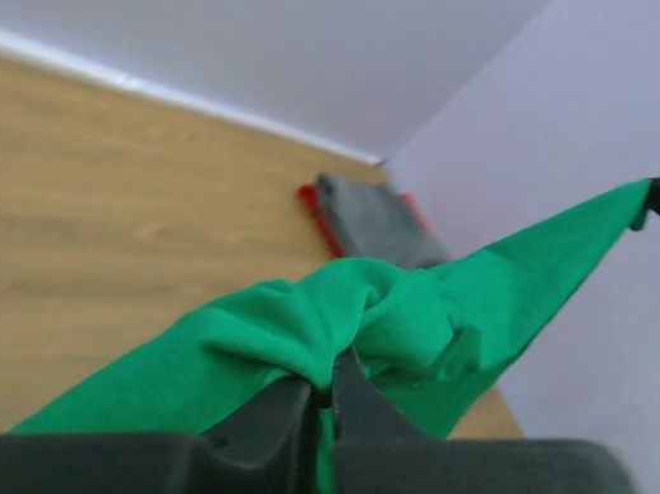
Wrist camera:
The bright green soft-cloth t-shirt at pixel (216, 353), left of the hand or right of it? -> left
